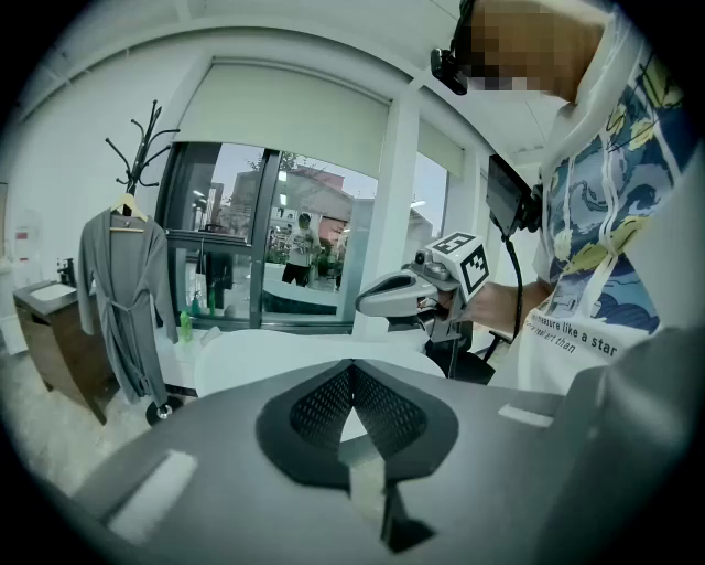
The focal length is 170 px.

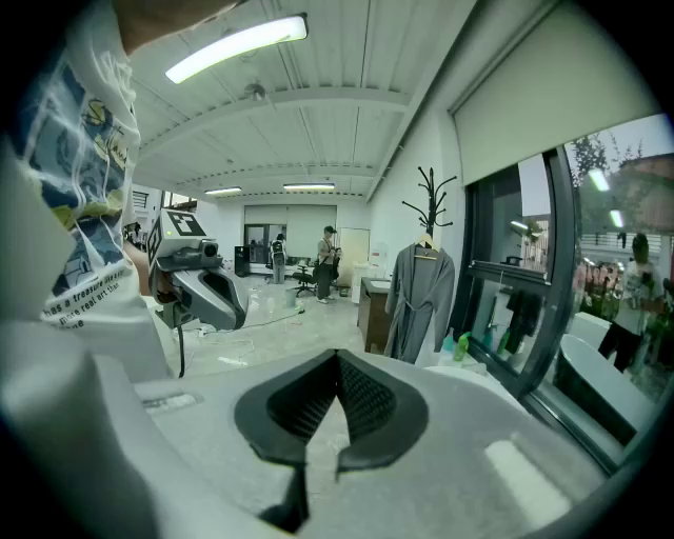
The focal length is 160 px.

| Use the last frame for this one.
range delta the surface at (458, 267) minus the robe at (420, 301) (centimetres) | 21.8 |
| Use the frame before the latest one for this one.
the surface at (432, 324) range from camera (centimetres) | 23.6 |
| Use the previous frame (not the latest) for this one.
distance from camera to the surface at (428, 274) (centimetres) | 22.1 |
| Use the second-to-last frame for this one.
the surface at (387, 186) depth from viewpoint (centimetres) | 106.8 |
